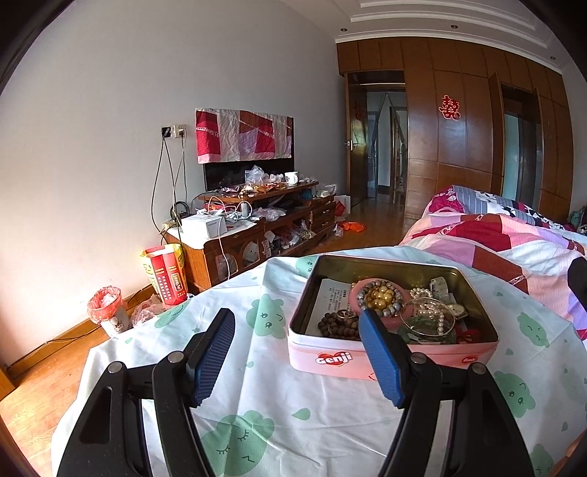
Pixel (253, 185) — depth (metres)? Just the number.
1.37

How far does the camera sit from pixel (197, 171) (metres)? Just the number.
1.34

What's the depth to pixel (351, 214) (metres)? Just the number.
2.89

